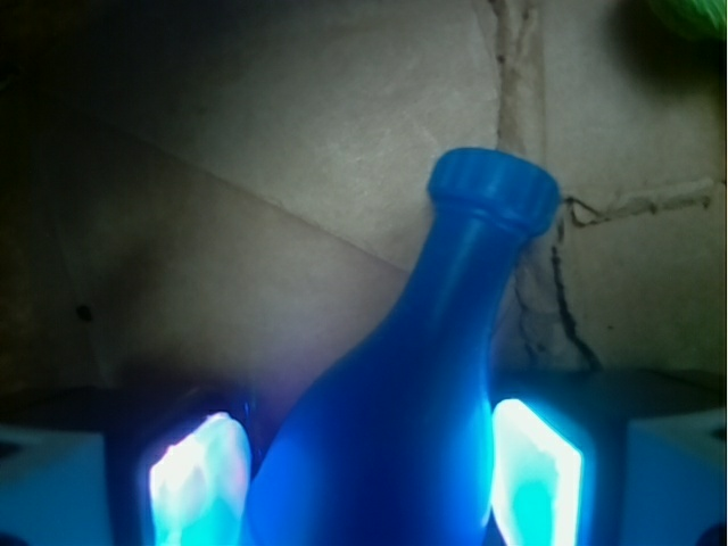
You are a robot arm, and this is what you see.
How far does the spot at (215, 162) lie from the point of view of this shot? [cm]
6.4 centimetres
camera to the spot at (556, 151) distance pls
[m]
0.054 metres
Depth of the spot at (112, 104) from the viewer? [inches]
2.6 inches
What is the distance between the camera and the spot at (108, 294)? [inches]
2.8 inches
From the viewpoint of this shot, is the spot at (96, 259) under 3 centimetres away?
no
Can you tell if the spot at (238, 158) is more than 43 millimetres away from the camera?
yes
